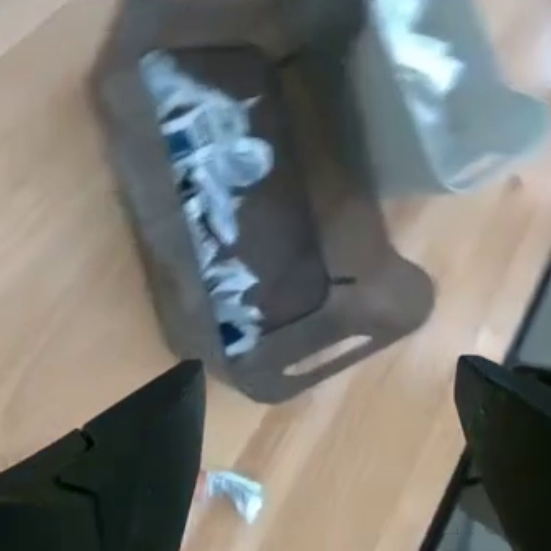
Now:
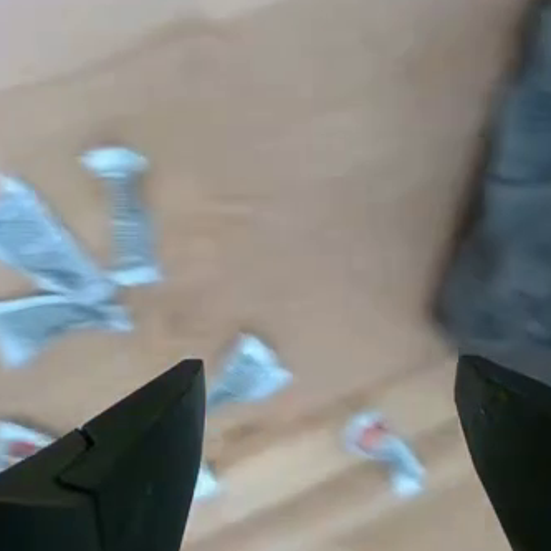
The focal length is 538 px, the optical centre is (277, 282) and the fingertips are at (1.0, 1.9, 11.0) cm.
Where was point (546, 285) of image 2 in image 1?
[250, 275]
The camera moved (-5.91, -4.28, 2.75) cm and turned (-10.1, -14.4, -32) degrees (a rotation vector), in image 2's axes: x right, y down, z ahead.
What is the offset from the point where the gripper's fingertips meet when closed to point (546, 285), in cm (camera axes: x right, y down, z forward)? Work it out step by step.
Match in image 1: (250, 275)
Lens distortion: small
With the camera's turn undone = (250, 275) rotated by (10.1, 14.4, 32) degrees = (416, 206)
Shift in x = 416 - 546 = -130 px
Pixels from centre = 416 - 277 = 139 px
Depth = (focal length × move right - pixels from centre × move ahead) / shift = (538 × (-5.91) - 139 × 2.75) / (-130) = (-3179.58 - 382.25) / (-130) = -3561.83 / (-130) = 27.4 cm
Right of the camera = (x - centre x) × depth / focal length = (546 - 277) × 27.4 / 538 = 13.7 cm
Down from the camera = (y - centre y) × depth / focal length = (285 - 282) × 27.4 / 538 = 0.2 cm
From the fingertips = (right, down, depth) - fingertips = (13.7, 0.2, 27.4) - (1.0, 1.9, 11.0) = (12.7, -1.7, 16.4) cm
Is that point where the fingertips would close? no
